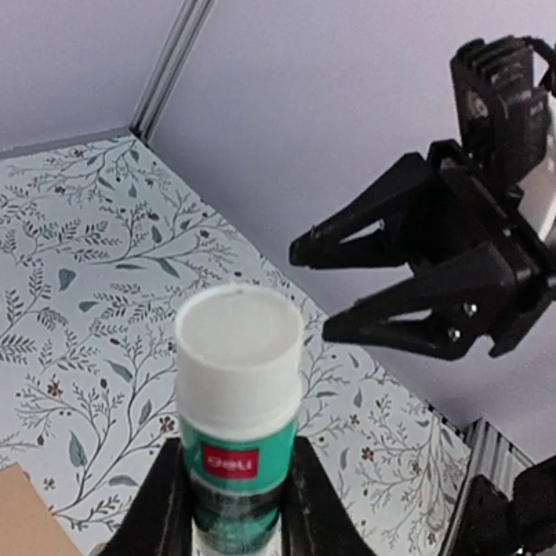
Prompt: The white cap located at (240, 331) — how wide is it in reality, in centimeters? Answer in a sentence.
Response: From the image, the width of the white cap located at (240, 331) is estimated at 1.6 cm.

